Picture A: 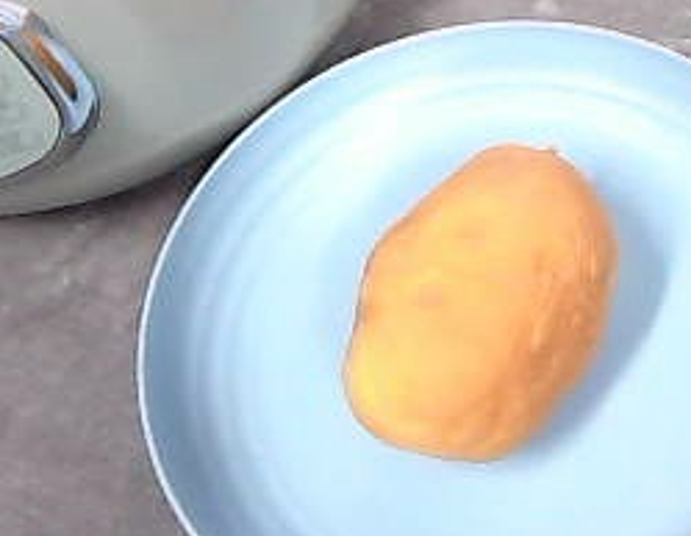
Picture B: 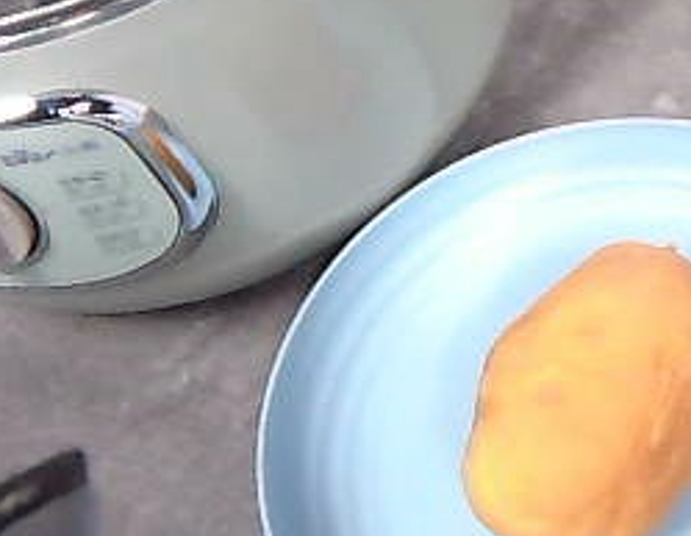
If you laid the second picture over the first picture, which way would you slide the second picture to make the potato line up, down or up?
Up.

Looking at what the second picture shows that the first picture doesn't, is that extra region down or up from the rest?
Up.

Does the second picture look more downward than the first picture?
No.

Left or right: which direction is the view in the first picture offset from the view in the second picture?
Right.

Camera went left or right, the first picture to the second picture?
Left.

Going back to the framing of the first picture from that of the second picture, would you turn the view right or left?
Right.

